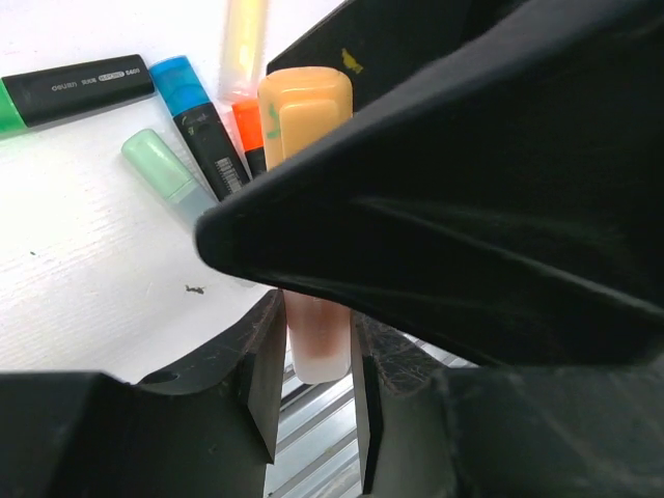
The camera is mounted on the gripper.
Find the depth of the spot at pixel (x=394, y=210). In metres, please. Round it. 0.06m
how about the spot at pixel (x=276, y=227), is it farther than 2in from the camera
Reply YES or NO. YES
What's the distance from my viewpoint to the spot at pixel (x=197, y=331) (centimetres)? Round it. 27cm
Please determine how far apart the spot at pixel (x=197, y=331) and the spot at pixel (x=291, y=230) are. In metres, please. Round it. 0.22m
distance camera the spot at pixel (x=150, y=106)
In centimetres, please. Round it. 25cm
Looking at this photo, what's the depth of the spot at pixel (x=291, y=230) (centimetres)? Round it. 7cm
